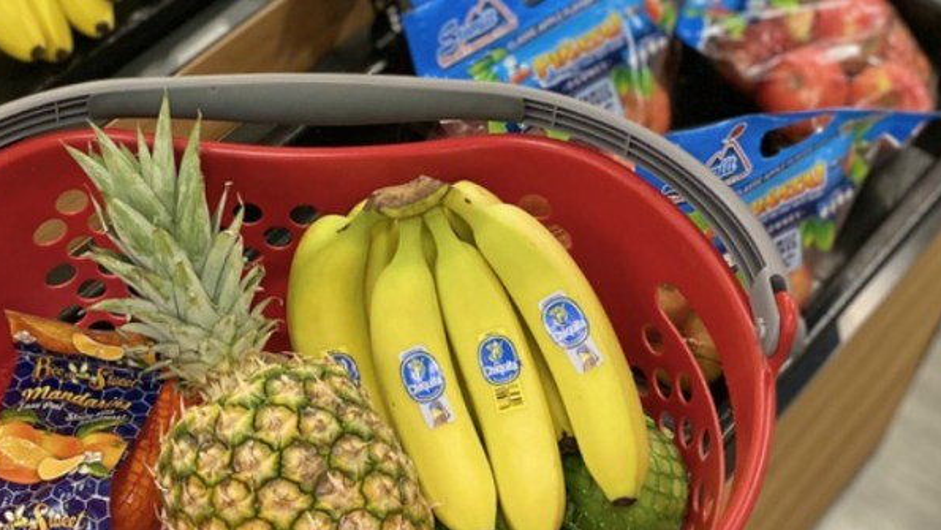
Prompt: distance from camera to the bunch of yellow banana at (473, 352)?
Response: 1116 mm

